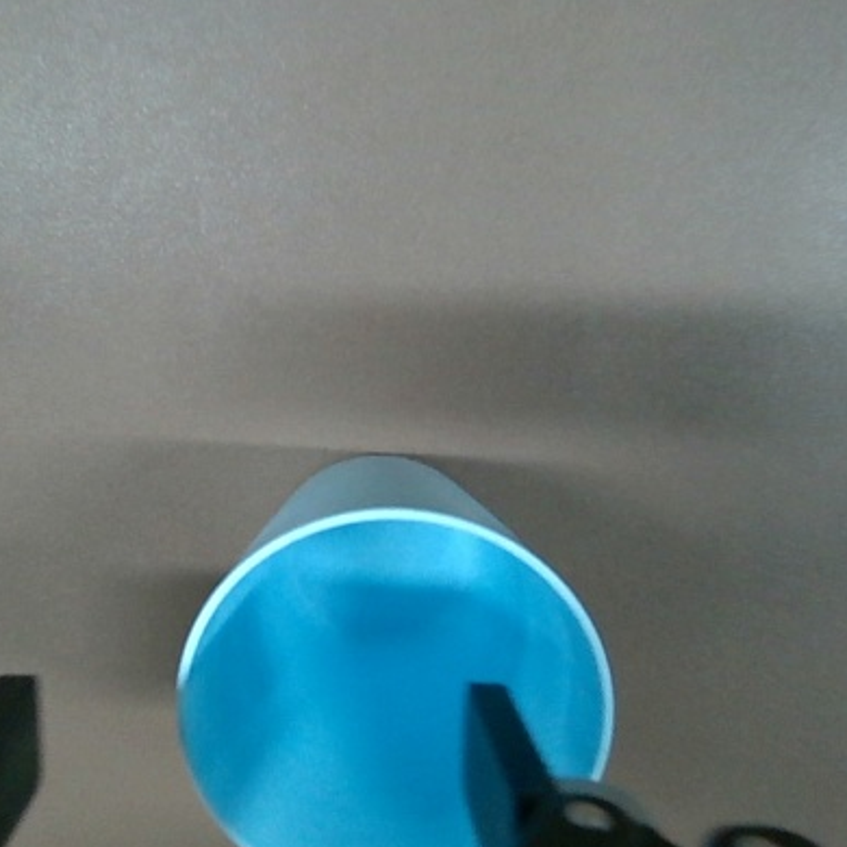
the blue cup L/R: Right
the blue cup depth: 9 inches
